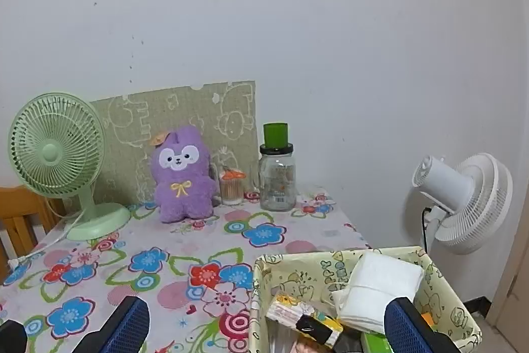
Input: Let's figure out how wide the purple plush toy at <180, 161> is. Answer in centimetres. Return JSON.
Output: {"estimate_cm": 12.6}
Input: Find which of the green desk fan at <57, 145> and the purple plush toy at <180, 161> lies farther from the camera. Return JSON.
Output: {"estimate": "purple plush toy"}
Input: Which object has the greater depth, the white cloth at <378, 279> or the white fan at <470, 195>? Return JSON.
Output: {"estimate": "white fan"}
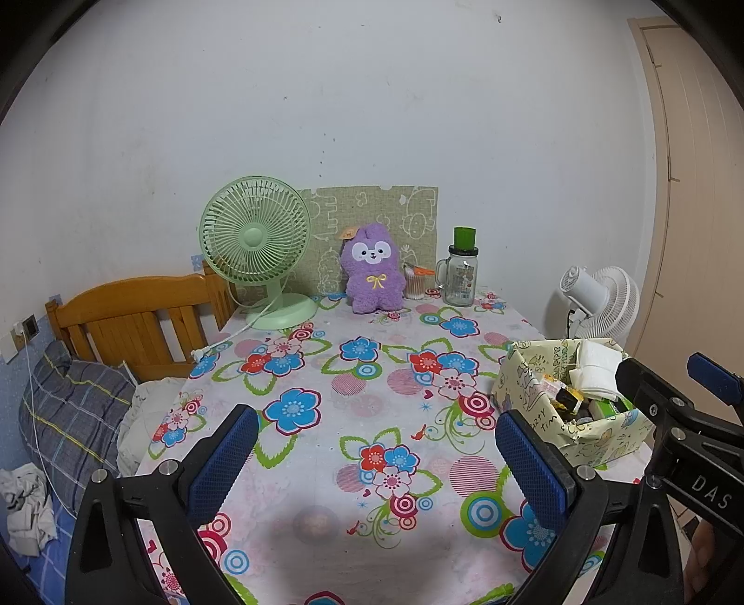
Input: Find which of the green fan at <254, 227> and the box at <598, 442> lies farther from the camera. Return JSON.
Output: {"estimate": "green fan"}
